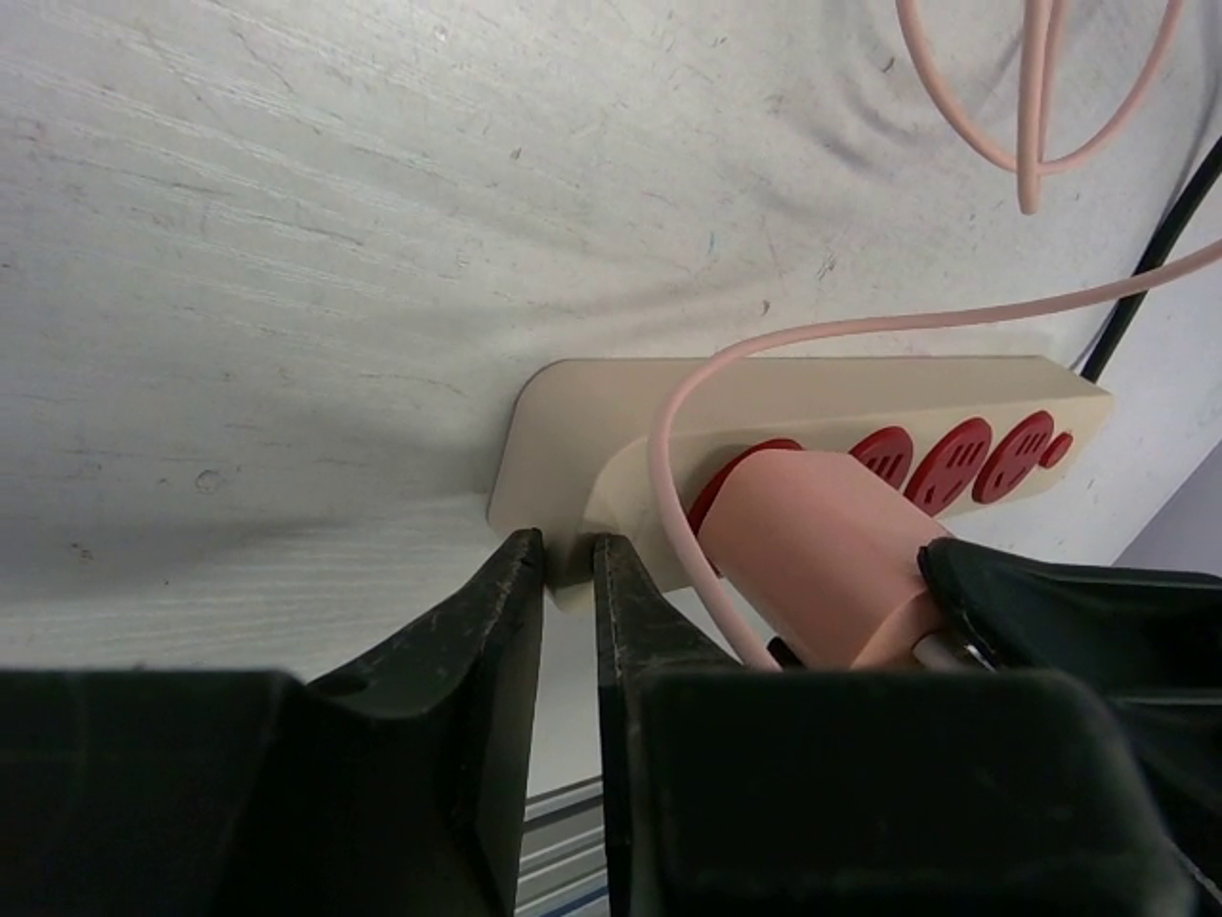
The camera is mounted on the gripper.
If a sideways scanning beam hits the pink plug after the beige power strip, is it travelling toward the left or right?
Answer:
right
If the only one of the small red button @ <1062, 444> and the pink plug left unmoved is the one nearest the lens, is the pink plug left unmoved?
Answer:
yes
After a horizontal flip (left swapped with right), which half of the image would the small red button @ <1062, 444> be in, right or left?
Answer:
left
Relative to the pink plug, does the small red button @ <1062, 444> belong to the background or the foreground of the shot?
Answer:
the background
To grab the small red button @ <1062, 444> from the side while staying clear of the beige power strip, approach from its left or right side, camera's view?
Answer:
right
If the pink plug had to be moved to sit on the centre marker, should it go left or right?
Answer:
left
